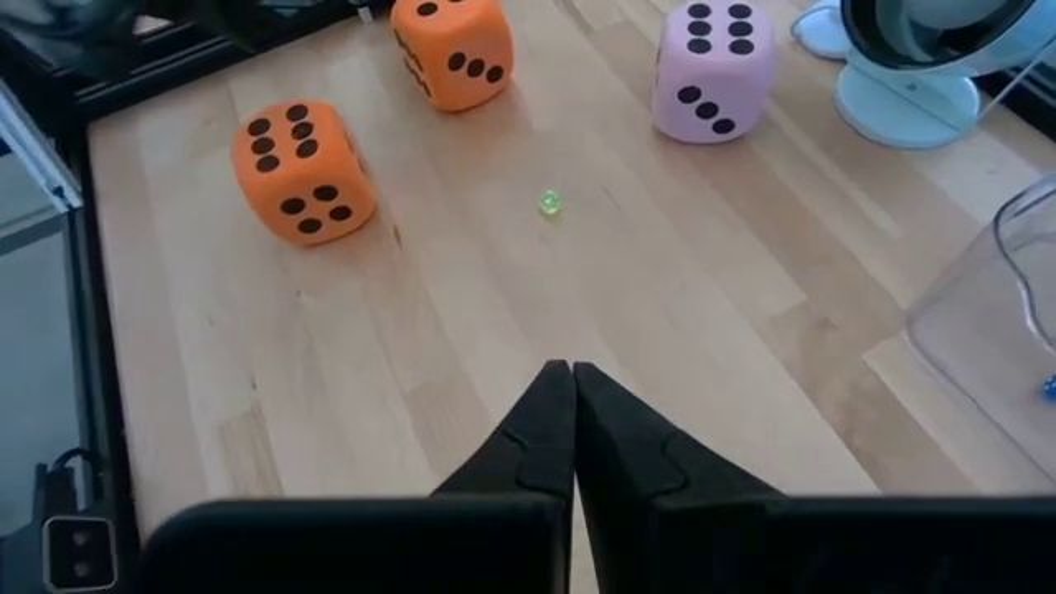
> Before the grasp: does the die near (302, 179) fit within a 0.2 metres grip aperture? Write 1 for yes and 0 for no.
1
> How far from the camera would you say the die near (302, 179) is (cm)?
37
